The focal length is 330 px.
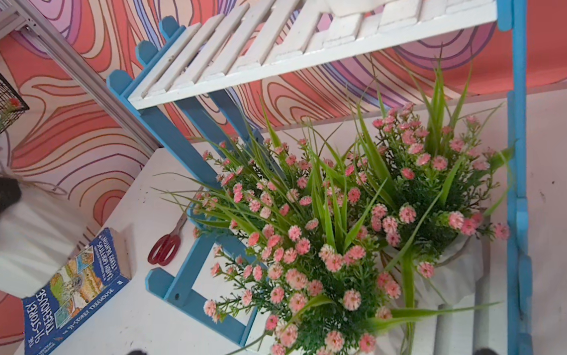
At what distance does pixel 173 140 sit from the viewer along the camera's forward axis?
34.6 centimetres

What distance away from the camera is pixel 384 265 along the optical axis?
0.26 meters

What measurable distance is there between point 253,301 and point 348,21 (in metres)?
0.20

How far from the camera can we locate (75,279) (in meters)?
0.67

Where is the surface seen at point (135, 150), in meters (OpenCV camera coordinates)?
(-0.390, -0.066, 0.932)

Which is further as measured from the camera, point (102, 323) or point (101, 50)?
point (101, 50)

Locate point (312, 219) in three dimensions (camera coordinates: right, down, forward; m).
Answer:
(0.024, 0.032, 0.270)

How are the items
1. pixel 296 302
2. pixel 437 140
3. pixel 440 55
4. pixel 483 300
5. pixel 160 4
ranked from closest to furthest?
pixel 296 302, pixel 437 140, pixel 483 300, pixel 440 55, pixel 160 4

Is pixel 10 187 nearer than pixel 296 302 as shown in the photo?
No

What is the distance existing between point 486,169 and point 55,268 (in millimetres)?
383

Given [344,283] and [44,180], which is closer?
[344,283]

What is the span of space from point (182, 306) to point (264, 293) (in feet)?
0.37

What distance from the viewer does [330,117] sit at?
65.8cm

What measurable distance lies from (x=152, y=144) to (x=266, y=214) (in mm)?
783

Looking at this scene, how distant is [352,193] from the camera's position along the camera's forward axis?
244 mm

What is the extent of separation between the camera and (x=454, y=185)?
0.24m

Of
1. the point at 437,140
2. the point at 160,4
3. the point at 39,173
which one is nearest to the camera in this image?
the point at 437,140

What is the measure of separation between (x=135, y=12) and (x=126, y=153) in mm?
359

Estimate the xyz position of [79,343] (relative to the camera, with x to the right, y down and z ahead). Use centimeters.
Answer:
(-33.6, 25.8, 59.1)

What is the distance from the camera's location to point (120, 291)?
0.62 m

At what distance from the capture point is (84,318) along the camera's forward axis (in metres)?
0.62

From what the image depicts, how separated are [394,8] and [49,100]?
84.9 cm

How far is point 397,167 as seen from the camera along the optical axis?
0.28 meters
